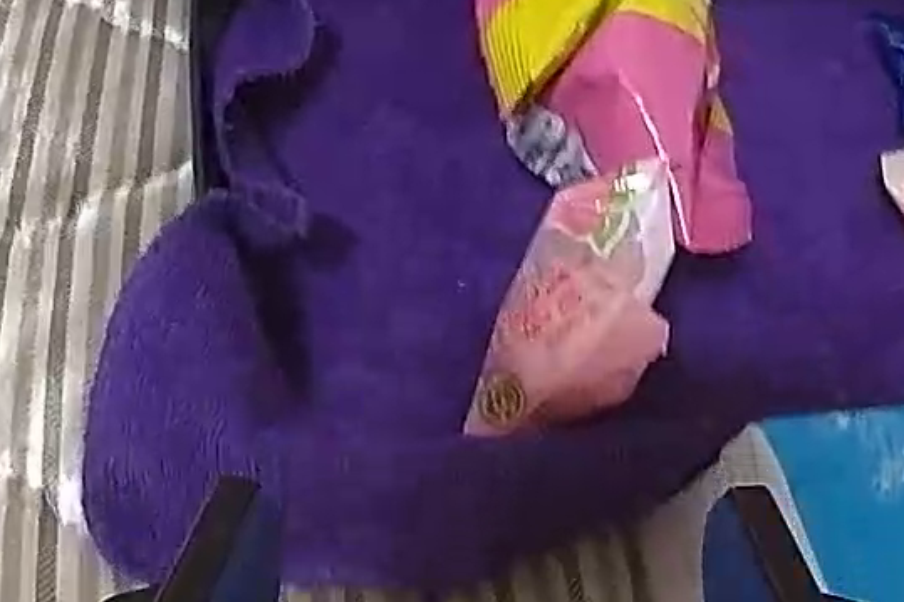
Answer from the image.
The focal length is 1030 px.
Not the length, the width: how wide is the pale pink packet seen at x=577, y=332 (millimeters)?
34 millimetres.

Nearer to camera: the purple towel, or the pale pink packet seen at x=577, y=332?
The pale pink packet.

